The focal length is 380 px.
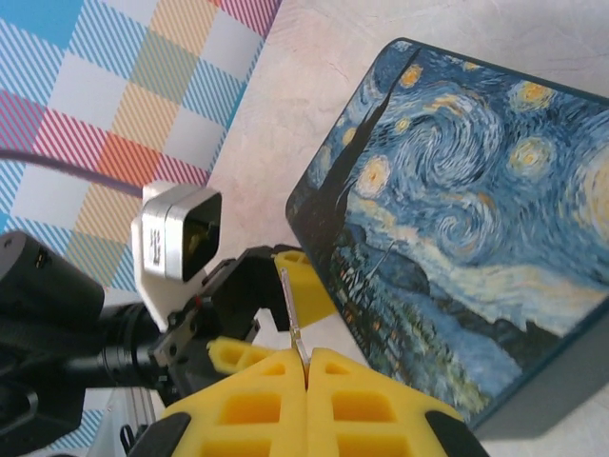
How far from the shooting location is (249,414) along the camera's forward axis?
7.3 cm

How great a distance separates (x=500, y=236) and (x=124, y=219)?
0.65 m

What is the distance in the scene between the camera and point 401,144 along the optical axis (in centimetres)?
18.4

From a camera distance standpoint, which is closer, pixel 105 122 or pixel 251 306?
pixel 251 306

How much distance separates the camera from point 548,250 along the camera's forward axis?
11.6cm

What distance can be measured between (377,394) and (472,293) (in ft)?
0.26

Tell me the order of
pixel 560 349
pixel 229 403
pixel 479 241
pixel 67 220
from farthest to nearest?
pixel 67 220 → pixel 479 241 → pixel 560 349 → pixel 229 403

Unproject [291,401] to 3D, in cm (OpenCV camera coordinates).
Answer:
(-0.2, 3.1, 6.7)

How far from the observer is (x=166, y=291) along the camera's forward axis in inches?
8.17

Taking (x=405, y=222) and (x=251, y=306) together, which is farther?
(x=251, y=306)

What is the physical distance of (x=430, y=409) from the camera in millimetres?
63

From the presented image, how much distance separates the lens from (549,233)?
0.385 ft

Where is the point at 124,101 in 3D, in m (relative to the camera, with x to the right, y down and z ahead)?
(-0.285, -0.208, 0.601)

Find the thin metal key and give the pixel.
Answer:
[293,309]

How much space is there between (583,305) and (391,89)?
5.53 inches

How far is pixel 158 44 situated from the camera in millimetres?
601

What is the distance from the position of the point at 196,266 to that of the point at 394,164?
0.12 meters

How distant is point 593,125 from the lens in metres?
0.12
